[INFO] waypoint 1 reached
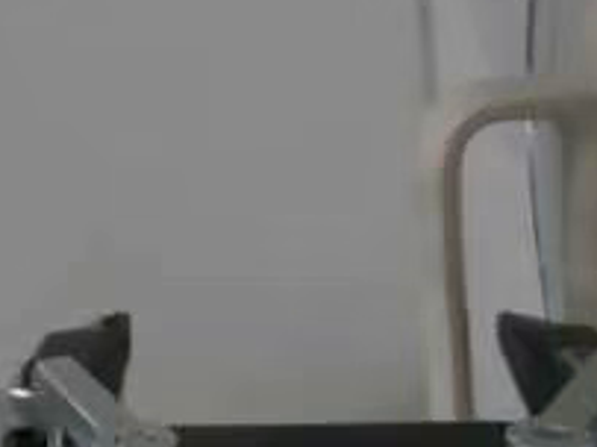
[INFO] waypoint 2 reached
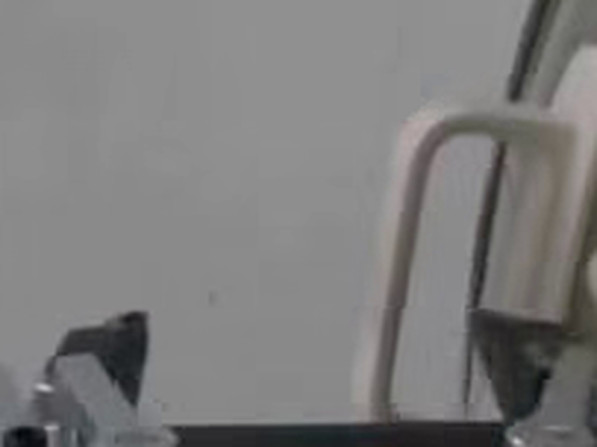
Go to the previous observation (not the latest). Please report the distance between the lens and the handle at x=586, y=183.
~200 mm
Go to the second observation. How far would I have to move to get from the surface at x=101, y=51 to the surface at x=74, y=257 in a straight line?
~116 mm
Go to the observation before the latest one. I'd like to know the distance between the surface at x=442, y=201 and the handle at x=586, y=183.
~29 mm
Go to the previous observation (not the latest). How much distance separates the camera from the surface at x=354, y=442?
~176 mm
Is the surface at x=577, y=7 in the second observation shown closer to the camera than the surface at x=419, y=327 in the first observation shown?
Yes
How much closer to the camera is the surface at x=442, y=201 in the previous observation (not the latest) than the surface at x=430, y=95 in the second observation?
340 mm
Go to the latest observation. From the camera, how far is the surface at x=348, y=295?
~556 mm
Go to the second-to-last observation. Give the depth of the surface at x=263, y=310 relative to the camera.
~589 mm
